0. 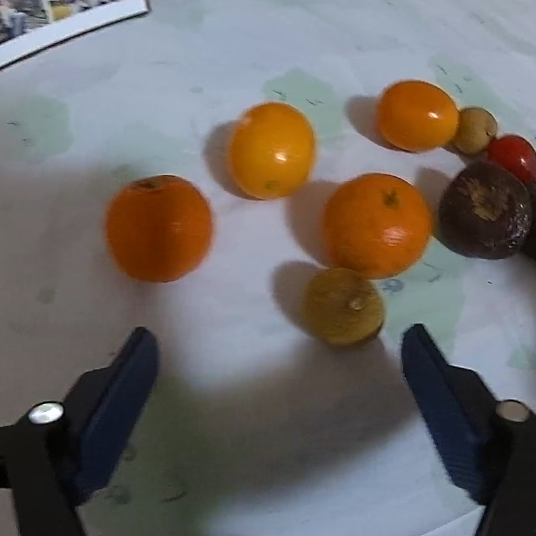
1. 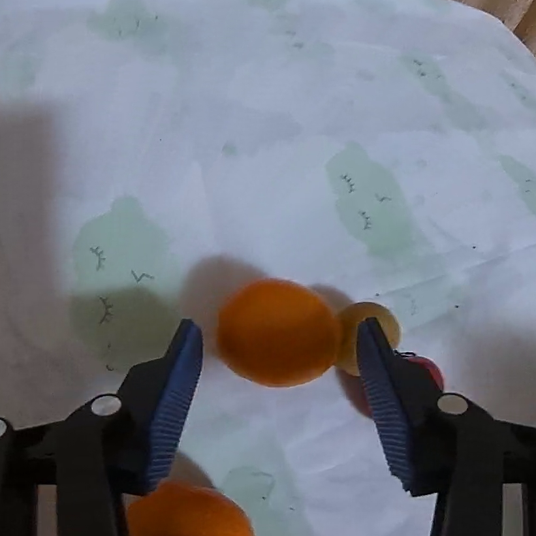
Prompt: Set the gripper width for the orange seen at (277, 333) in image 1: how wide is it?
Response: Maybe 4 cm.

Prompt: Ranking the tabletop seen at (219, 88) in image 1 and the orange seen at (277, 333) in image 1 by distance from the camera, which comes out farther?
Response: I think the tabletop.

